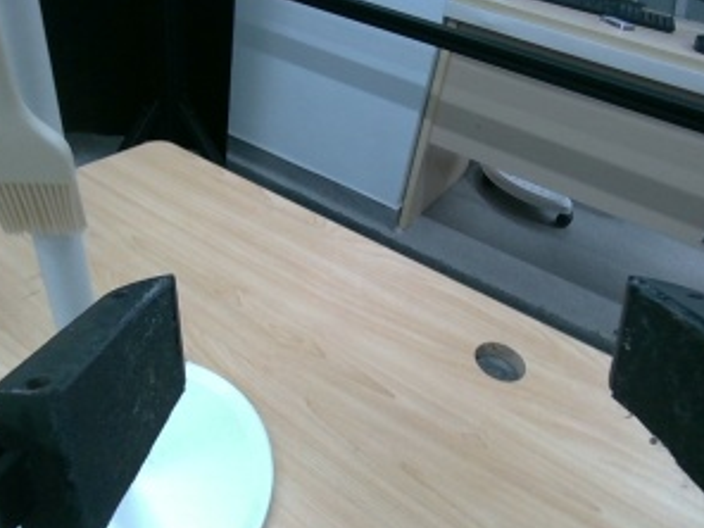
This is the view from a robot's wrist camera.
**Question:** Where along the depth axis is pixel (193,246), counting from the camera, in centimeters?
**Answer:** around 56.0 cm

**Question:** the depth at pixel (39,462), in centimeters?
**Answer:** around 6.2 cm

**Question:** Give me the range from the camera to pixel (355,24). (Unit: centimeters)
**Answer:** around 152.4 cm

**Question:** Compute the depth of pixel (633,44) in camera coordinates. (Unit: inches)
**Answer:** around 45.5 in

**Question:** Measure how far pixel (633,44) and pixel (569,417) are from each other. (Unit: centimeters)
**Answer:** around 104.5 cm

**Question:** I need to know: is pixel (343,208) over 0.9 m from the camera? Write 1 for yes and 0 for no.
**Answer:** 1

